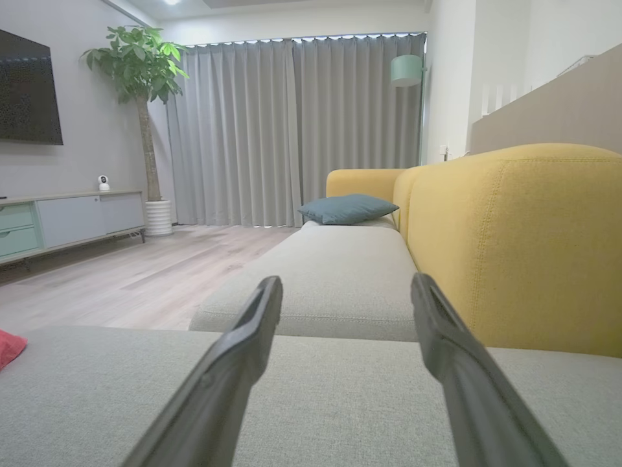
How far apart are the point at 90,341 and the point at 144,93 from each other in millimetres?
3490

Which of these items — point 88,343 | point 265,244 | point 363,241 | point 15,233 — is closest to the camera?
point 88,343

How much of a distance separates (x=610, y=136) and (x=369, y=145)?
3183 millimetres

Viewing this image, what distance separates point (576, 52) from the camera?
1.169 metres

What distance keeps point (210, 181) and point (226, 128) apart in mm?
660

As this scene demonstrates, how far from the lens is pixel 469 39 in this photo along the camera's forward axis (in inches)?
67.88

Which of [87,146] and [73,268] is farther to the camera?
[87,146]

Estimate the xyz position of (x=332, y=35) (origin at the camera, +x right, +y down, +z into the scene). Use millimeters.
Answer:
(236, -2136, 3606)

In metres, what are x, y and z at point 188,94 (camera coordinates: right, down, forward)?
(-1.440, -1.637, 4.046)

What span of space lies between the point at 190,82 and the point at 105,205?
2.028 m

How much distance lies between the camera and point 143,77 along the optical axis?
10.679ft

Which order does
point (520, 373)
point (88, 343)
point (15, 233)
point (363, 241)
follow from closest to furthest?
point (520, 373) → point (88, 343) → point (363, 241) → point (15, 233)

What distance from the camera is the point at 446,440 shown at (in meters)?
0.268

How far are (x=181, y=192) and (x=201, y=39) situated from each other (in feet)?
5.813

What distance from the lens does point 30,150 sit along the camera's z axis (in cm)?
253.3

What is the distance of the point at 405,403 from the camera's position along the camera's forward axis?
12.59 inches

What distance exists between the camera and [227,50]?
3.876 metres

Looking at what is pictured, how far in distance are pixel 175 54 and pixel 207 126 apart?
0.831 m

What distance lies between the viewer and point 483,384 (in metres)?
0.064

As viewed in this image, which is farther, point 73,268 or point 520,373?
point 73,268

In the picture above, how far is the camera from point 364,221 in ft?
6.228

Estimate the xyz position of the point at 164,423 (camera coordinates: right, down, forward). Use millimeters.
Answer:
(-28, 37, 61)

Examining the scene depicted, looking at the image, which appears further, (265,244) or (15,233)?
(265,244)
